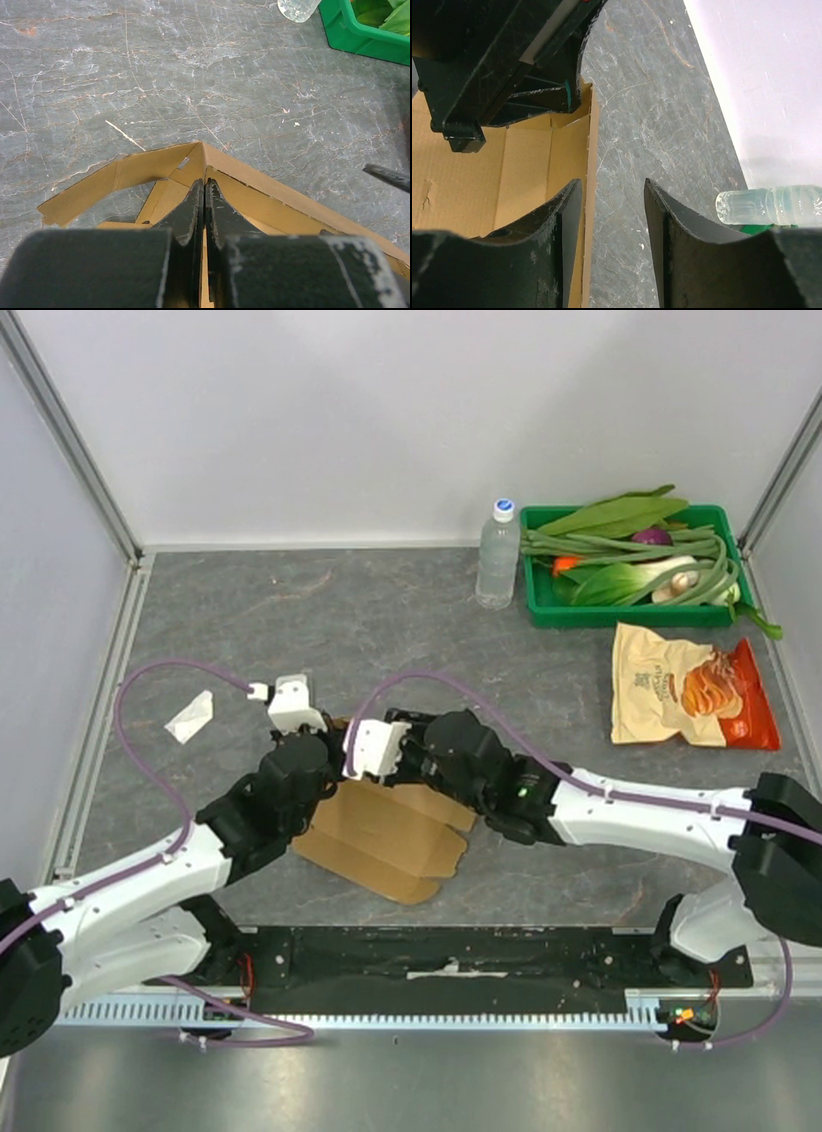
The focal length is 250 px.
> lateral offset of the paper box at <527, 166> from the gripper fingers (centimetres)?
9.9 centimetres to the left
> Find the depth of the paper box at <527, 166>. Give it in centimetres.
29.0 centimetres
